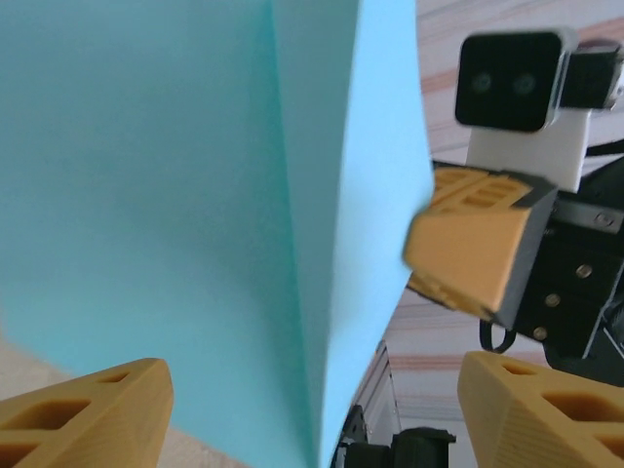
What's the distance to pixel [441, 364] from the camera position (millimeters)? approximately 745 mm
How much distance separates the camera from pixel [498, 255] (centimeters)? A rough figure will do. approximately 12 cm
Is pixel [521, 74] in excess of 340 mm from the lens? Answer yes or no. no
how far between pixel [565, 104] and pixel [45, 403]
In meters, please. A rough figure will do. approximately 0.20 m
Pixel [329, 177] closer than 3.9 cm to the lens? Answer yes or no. no
